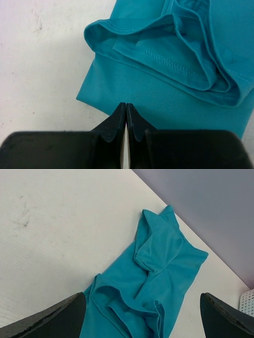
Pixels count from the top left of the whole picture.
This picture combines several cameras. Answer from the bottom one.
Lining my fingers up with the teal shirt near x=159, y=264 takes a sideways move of 2.1 centimeters to the right.
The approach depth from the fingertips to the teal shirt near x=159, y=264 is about 21.7 centimeters.
